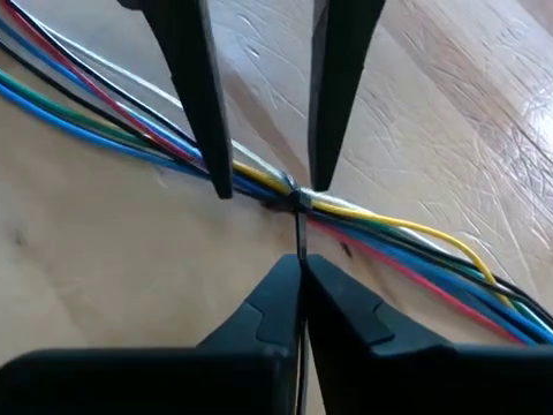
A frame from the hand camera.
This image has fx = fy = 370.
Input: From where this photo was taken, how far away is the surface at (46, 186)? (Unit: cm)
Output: 12.7 centimeters
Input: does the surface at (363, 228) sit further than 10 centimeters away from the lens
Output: yes
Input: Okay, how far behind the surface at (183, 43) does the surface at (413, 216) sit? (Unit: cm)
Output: 5.7 centimeters
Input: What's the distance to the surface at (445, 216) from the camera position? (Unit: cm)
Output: 15.4 centimeters
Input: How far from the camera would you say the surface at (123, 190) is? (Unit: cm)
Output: 13.2 centimeters
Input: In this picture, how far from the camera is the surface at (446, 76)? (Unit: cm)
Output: 18.0 centimeters
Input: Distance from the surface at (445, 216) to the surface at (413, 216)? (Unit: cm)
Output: 1.5 centimeters
